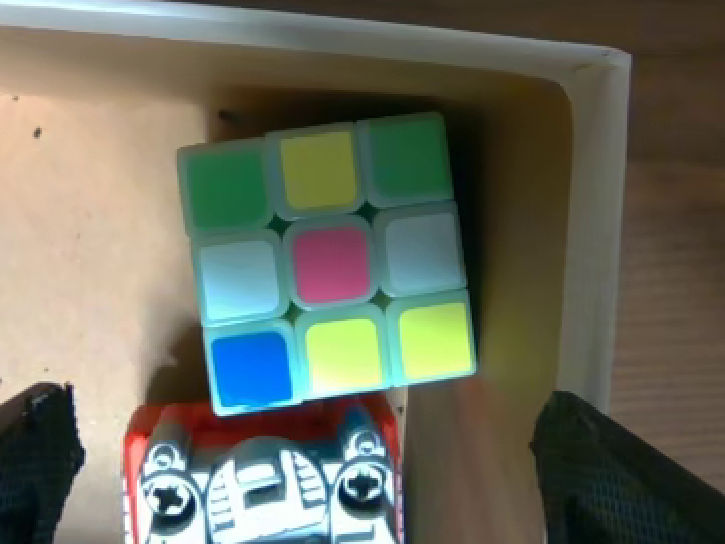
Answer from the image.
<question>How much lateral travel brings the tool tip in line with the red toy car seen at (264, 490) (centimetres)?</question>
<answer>left by 0.7</answer>
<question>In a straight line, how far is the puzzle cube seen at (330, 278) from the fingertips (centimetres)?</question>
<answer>4.4</answer>
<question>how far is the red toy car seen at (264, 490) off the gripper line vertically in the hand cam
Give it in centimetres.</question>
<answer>down by 3.9</answer>
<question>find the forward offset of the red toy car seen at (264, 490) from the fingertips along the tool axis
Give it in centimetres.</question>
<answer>2.6</answer>
